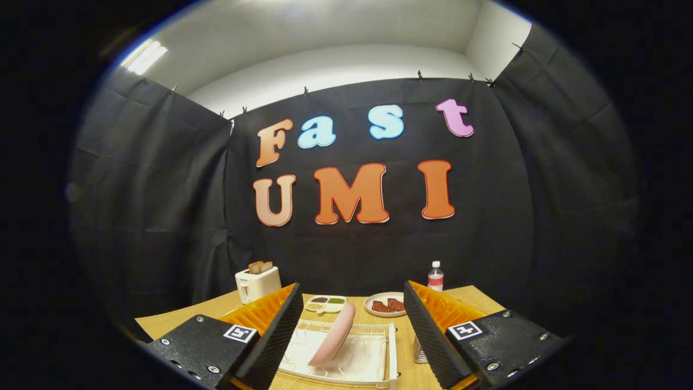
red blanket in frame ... no
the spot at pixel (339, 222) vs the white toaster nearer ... the white toaster
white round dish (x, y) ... (368, 306)
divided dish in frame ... yes
